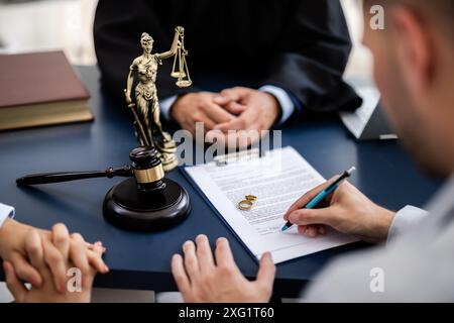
1. Tell me the actual length of the lady justice statue at [150, 94].
From one end to the other, the lady justice statue at [150, 94] is roughly 0.23 m.
2. What's the real length of the blue pen at [323, 194], longest dimension?
The physical length of the blue pen at [323, 194] comes to roughly 0.15 m.
3. Tell me how wide the blue pen at [323, 194] is.
For the blue pen at [323, 194], the width is 0.01 m.
4. Please check if the lady justice statue at [150, 94]'s width goes beyond 0.06 m.
yes
